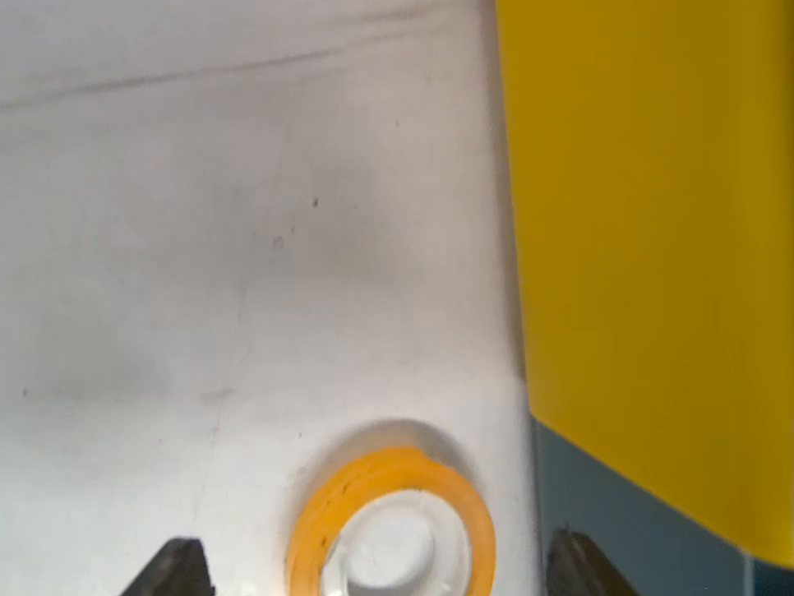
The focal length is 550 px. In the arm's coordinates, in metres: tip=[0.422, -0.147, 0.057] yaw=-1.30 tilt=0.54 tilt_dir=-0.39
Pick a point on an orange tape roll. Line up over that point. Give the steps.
Orange tape roll: at (392, 538)
Spot straight below the gripper: (299, 461)
Error right in the image ~ 0.025 m
Error up in the image ~ -0.023 m
Image right, in the arm's axes = (cos(yaw), sin(yaw)) = (cos(-1.30), sin(-1.30)) = (0.267, -0.964)
Image up, in the arm's axes = (-sin(yaw), cos(yaw)) = (0.964, 0.267)
Move = error right * image right + error up * image up = 0.025 * (0.267, -0.964) + (-0.023) * (0.964, 0.267) = (-0.015, -0.030) m
New position = tip + move = (0.422, -0.147) + (-0.015, -0.030) = (0.407, -0.177) m
Distance to move = sqrt((-0.015)**2 + (-0.030)**2) = 0.034 m
Lined up before the move (within 0.02 m)? 0.034 >= 0.02, so no
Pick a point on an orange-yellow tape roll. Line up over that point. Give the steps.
Orange-yellow tape roll: at (397, 469)
Spot straight below the gripper: (299, 461)
Error right in the image ~ 0.023 m
Error up in the image ~ -0.003 m
Image right, in the arm's axes = (cos(yaw), sin(yaw)) = (cos(-1.30), sin(-1.30)) = (0.267, -0.964)
Image up, in the arm's axes = (-sin(yaw), cos(yaw)) = (0.964, 0.267)
Move = error right * image right + error up * image up = 0.023 * (0.267, -0.964) + (-0.003) * (0.964, 0.267) = (0.003, -0.023) m
New position = tip + move = (0.422, -0.147) + (0.003, -0.023) = (0.425, -0.170) m
Distance to move = sqrt(0.003**2 + (-0.023)**2) = 0.023 m
Lined up before the move (within 0.02 m)? 0.023 >= 0.02, so no
